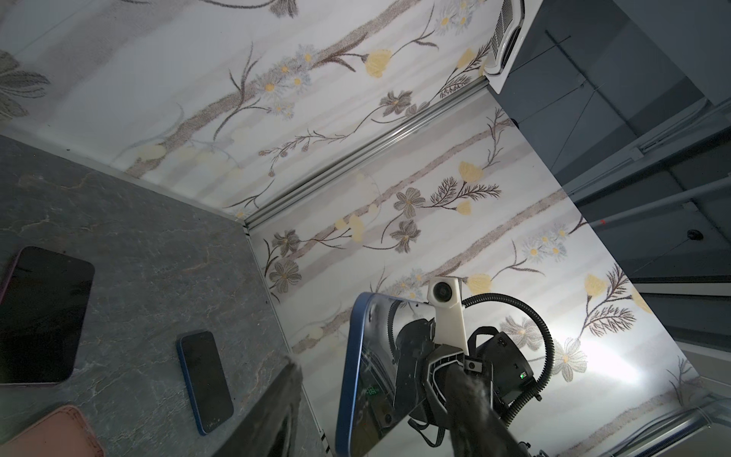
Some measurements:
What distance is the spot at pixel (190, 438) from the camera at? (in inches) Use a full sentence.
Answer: The distance from the camera to the spot at pixel (190, 438) is 14.5 inches.
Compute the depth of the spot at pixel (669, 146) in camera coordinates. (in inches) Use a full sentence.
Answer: The estimated depth of the spot at pixel (669, 146) from the camera is 73.9 inches.
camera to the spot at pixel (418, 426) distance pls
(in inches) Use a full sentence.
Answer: Looking through the camera, the spot at pixel (418, 426) is about 9.5 inches away.
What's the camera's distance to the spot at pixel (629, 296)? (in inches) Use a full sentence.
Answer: The estimated depth of the spot at pixel (629, 296) from the camera is 28.1 inches.
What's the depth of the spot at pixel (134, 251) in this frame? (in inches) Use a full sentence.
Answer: The image puts the spot at pixel (134, 251) at a depth of 16.8 inches.
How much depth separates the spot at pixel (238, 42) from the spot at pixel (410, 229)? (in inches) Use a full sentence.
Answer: The difference in camera distance, the spot at pixel (410, 229) minus the spot at pixel (238, 42), is 15.5 inches.
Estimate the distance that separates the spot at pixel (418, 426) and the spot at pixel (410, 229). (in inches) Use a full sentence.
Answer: distance from the spot at pixel (418, 426) to the spot at pixel (410, 229) is roughly 24.4 inches
